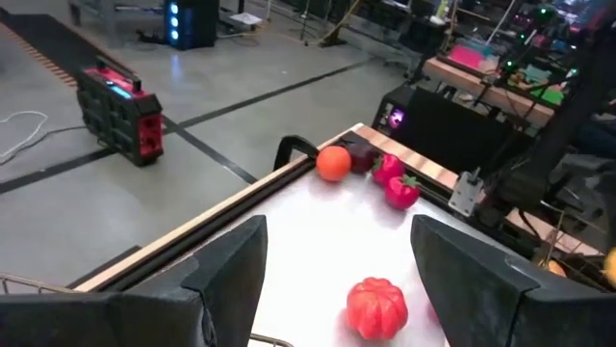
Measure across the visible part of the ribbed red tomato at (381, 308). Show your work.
True size ≈ 7.5 cm
Edge pixels: (346, 308), (406, 308)
Size in pixels = 406 - 346 = 60 px
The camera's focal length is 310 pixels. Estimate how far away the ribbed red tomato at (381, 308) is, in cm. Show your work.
Depth = focal length * true size / size in pixels = 310 * 7.5 / 60 = 38.8 cm
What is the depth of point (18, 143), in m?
1.659
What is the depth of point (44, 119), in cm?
185.2
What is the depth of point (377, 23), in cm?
445.4
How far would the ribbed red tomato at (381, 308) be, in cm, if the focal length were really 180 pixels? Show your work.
Depth = focal length * true size / size in pixels = 180 * 7.5 / 60 = 22.5 cm
